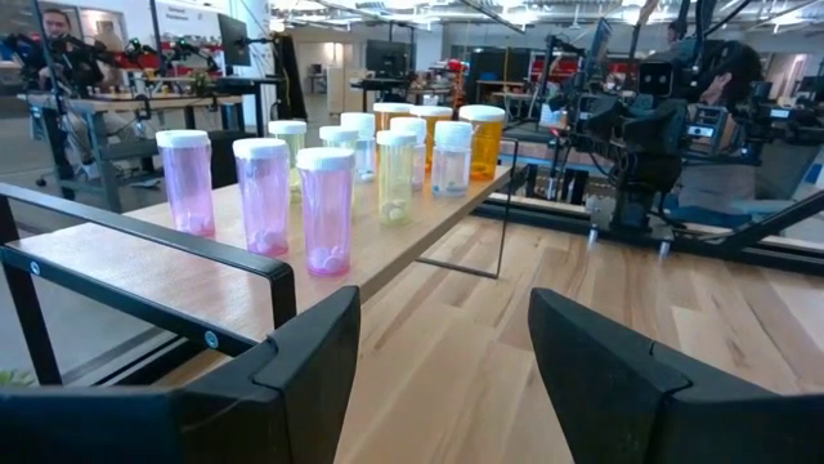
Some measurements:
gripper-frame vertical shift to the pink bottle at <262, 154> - 2 cm up
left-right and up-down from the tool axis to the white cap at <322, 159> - 5 cm to the left, then 2 cm up
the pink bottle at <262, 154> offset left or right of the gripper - 9 cm to the left
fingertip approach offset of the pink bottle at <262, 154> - 12 cm
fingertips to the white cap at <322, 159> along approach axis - 10 cm
